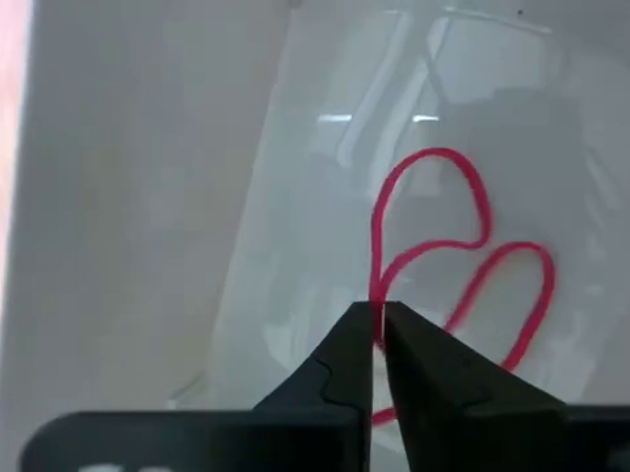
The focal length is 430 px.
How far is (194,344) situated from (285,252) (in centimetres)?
4.8

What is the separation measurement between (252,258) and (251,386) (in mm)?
50

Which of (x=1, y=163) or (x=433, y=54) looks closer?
(x=433, y=54)

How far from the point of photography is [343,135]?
5.40 inches

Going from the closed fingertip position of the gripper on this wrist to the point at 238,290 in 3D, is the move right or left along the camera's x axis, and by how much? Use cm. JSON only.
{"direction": "left", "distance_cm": 4.3}

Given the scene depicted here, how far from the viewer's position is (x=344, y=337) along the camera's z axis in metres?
0.082

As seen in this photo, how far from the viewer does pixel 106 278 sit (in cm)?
10.8

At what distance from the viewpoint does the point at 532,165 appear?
12.0 centimetres

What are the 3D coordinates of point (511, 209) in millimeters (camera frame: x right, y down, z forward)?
(58, -8, 123)

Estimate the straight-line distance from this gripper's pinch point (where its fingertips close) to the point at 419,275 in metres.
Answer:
0.033

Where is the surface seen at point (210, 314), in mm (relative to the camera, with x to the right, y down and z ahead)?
(-38, 29, 158)

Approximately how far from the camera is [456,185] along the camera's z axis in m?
0.128

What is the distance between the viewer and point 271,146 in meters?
0.145

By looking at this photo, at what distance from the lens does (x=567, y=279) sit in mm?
121

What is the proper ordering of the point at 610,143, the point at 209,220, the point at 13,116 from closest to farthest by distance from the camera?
the point at 610,143 < the point at 209,220 < the point at 13,116

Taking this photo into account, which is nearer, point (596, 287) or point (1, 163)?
point (596, 287)

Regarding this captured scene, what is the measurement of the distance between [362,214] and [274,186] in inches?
1.26

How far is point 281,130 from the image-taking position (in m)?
0.143

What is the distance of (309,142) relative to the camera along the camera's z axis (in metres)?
0.141

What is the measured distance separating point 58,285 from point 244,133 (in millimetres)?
69

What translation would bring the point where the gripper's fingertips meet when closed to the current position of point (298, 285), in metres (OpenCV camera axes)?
(-0.021, -0.003, 0.041)

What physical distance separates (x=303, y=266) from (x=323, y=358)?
7.6 cm

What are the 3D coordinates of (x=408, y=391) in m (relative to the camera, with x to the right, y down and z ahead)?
(0.018, 0.030, 0.082)

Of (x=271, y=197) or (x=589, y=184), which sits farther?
(x=271, y=197)

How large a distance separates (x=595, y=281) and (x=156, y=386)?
0.464 ft

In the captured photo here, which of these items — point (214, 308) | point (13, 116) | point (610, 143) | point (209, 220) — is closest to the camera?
point (610, 143)

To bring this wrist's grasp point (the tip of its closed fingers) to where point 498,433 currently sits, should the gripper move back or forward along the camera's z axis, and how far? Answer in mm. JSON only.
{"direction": "back", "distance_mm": 63}
